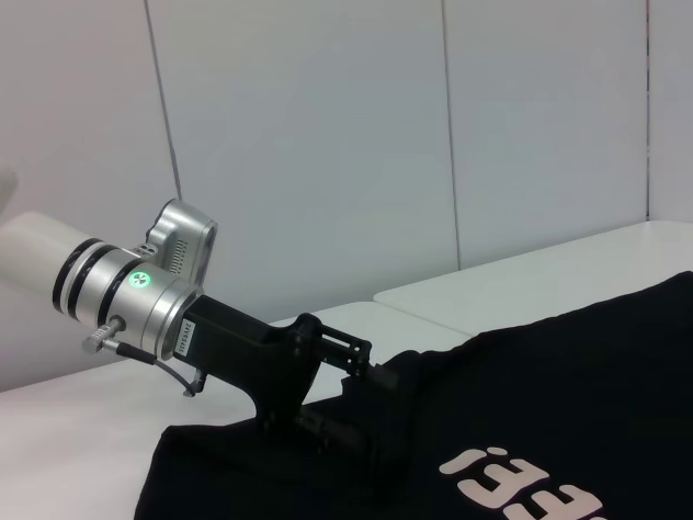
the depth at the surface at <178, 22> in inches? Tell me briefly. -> About 30.2 in.
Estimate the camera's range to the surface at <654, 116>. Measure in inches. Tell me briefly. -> The camera is 43.0 in from the surface at <654, 116>.
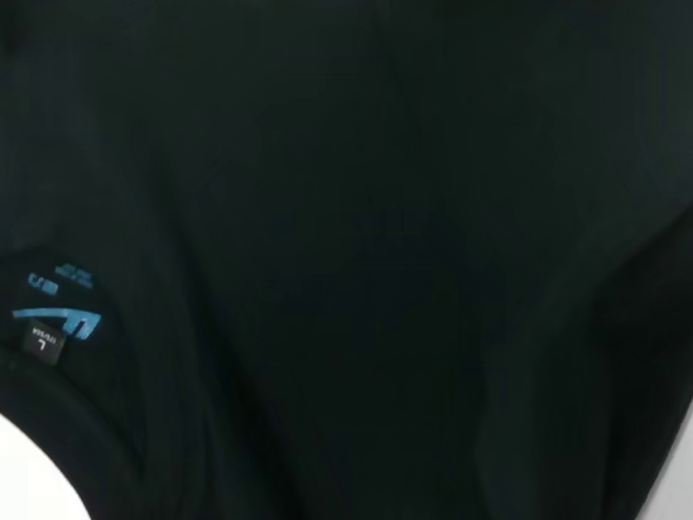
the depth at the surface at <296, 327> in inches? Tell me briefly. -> About 9.8 in.
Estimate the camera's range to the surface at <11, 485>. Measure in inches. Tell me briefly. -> The camera is 11.4 in from the surface at <11, 485>.
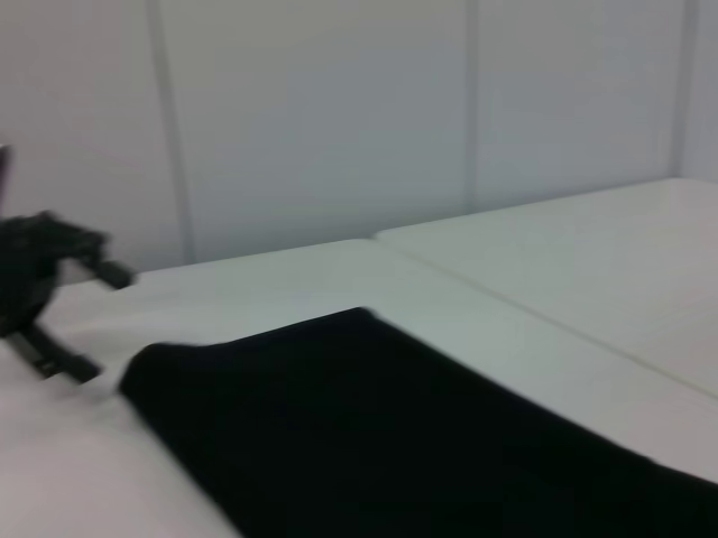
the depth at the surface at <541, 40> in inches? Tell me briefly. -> About 35.9 in.
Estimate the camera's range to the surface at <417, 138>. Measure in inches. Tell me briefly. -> The camera is 34.6 in from the surface at <417, 138>.
